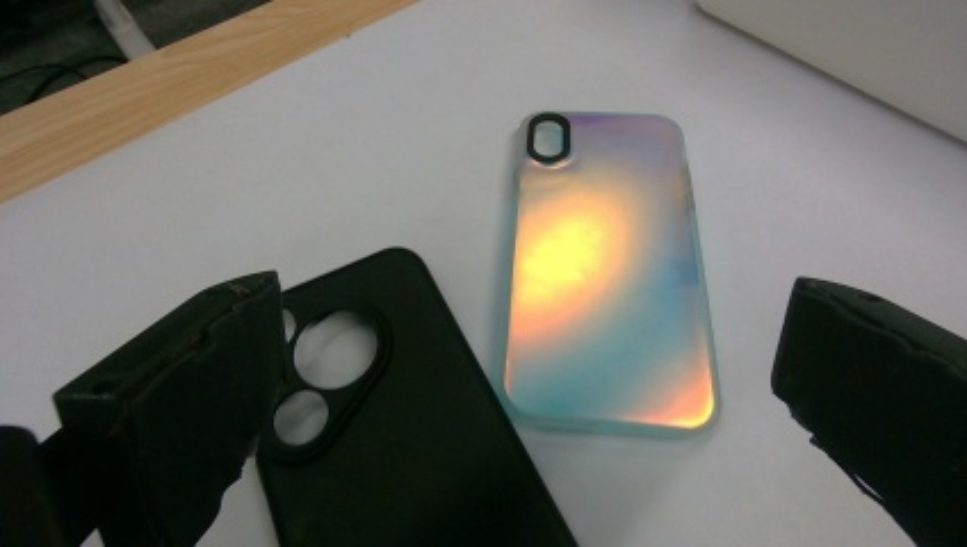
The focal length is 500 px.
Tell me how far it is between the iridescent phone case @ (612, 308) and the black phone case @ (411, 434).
Roughly 8.7cm.

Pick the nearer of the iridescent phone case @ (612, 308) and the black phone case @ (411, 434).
The black phone case.

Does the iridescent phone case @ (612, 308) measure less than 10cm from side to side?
Yes.

